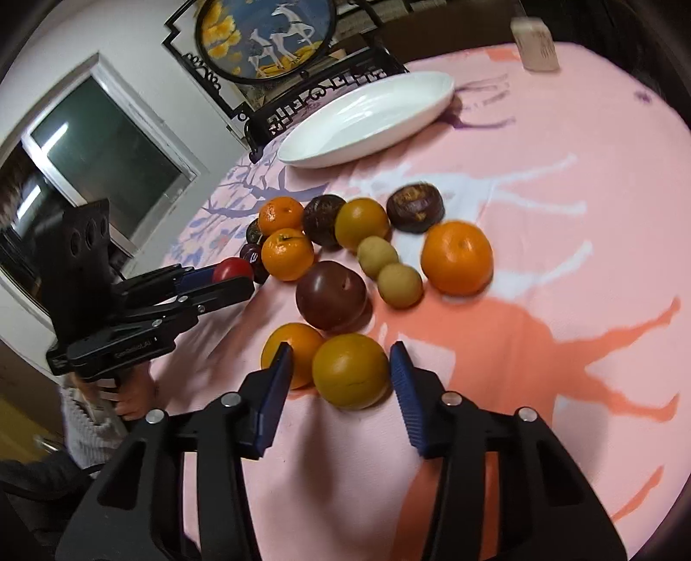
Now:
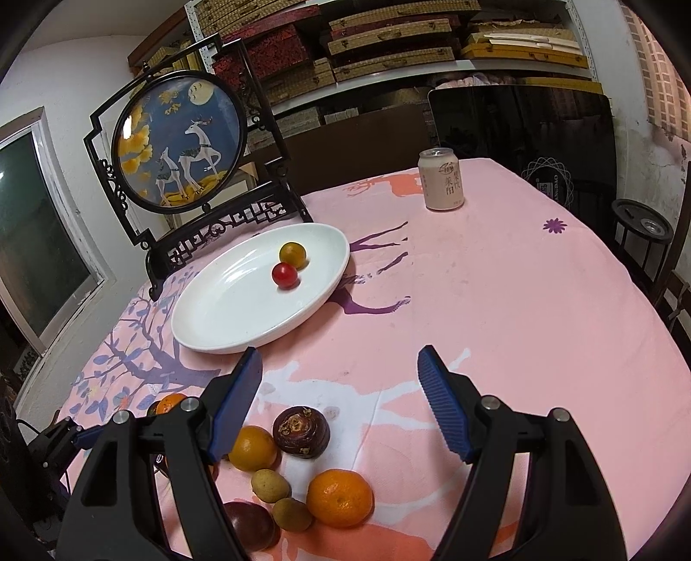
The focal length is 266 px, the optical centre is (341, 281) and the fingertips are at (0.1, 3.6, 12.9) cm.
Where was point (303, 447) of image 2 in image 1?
[419, 212]
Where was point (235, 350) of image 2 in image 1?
[346, 158]
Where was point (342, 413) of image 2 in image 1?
[457, 195]
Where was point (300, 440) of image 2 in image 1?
[415, 206]
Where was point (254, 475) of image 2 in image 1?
[362, 242]
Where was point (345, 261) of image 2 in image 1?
[451, 90]
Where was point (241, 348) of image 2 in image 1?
[352, 156]
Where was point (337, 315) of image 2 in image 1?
[447, 130]
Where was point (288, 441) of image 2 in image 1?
[403, 209]
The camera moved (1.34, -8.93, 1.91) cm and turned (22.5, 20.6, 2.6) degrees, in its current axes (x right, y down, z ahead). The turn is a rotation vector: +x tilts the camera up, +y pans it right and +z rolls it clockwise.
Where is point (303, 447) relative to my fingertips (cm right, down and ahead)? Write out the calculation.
Match in image 1: (419, 212)
Lens distortion: too large to triangulate
Depth ≈ 15.2 cm
Right of the camera ≈ -2.5 cm
Down from the camera ≈ 11.1 cm
From the fingertips = (right, down, depth) − fingertips = (-2.5, 11.1, 15.2) − (0.1, 3.6, 12.9) = (-2.6, 7.5, 2.3) cm
Between the fingers? no
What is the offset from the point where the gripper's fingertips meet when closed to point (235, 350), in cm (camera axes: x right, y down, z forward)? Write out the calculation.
Match in image 1: (346, 158)
Lens distortion: too large to triangulate
Depth ≈ 22.9 cm
Right of the camera ≈ -10.0 cm
Down from the camera ≈ 6.4 cm
From the fingertips = (right, down, depth) − fingertips = (-10.0, 6.4, 22.9) − (0.1, 3.6, 12.9) = (-10.1, 2.8, 10.0) cm
Between the fingers? no
